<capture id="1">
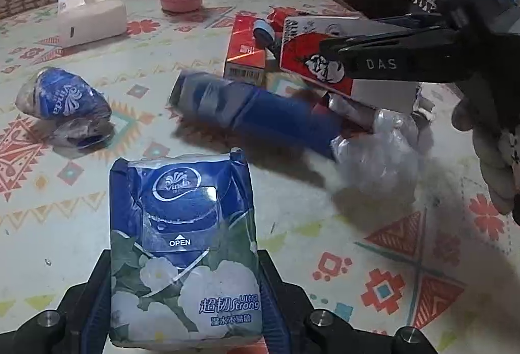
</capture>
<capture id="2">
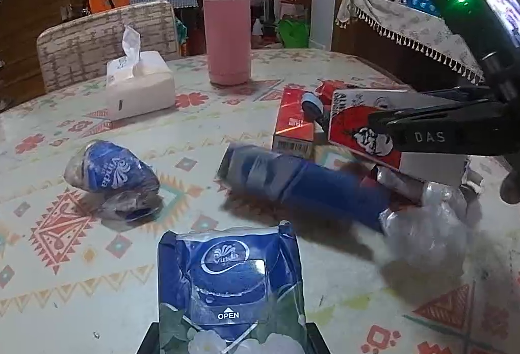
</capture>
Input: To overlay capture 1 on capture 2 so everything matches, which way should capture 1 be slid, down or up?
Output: Down.
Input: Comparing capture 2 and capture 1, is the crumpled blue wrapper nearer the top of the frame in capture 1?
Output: Yes.
